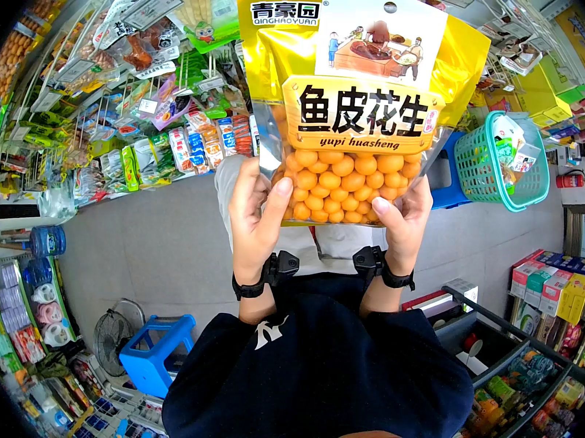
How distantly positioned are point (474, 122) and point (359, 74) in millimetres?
1176

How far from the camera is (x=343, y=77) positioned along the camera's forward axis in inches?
4.32

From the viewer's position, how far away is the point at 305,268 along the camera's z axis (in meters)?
0.49

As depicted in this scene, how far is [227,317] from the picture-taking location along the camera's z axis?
1.227 feet

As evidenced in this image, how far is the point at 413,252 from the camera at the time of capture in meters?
0.24

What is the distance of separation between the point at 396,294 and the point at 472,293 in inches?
42.48

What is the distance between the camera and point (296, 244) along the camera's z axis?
1.828 feet

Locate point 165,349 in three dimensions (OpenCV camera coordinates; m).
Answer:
(-0.676, 0.688, 0.903)

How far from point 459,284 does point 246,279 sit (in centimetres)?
141.7

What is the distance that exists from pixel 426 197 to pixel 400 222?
0.04 metres

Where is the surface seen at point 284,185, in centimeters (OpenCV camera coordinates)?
(-0.7, -2.8, 18.6)

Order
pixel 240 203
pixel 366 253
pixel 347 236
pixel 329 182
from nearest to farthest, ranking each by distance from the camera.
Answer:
pixel 329 182
pixel 240 203
pixel 366 253
pixel 347 236

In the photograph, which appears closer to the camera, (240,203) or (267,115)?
(267,115)

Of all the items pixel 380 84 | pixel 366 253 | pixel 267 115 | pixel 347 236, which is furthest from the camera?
pixel 347 236

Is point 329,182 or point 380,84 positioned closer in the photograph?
point 380,84

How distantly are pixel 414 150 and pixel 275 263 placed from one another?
230mm

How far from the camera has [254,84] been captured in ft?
0.41

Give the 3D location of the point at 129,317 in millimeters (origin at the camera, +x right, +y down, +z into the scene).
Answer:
(-1211, 731, 1219)

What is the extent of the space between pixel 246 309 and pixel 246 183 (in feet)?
0.85

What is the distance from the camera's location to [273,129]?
0.503 ft

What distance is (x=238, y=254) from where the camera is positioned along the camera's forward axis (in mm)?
244

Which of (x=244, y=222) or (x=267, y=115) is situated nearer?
(x=267, y=115)

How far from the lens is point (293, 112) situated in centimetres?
13.1
